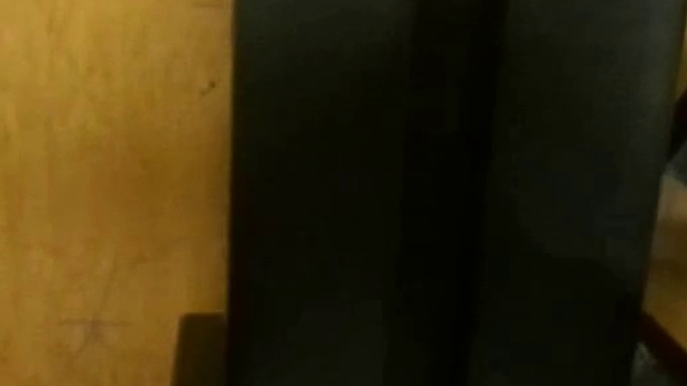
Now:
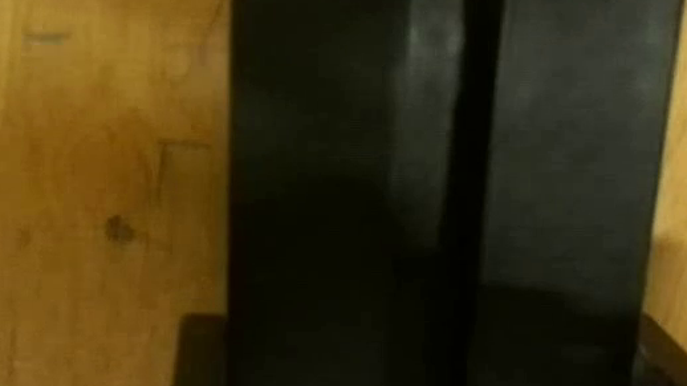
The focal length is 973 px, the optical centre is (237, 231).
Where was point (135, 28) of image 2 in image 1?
[29, 304]
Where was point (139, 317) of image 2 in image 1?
out of view
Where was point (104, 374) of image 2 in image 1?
out of view
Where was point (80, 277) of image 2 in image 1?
out of view
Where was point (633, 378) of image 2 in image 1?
on the gripper
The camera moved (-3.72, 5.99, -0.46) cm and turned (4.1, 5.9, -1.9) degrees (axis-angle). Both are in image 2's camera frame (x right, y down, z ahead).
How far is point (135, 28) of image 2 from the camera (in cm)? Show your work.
Match in image 1: (29, 304)
Lens distortion: small
With the camera's turn undone = (29, 304) rotated by (-4.1, -5.9, 1.9) degrees = (-84, 369)
Disparity in y = 369 − 28 = 341 px
Pixels from centre = 369 − 231 = 138 px
Depth = (focal length × move down − pixels from centre × move ahead) ÷ disparity = (973 × 5.99 − 138 × (-0.46)) ÷ 341 = (5828.27 − (-63.48)) ÷ 341 = 5891.75 ÷ 341 = 17.3 cm
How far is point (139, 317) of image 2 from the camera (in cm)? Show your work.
Match in image 1: out of view, so can't triangulate
Depth by eye ≈ 18.5 cm
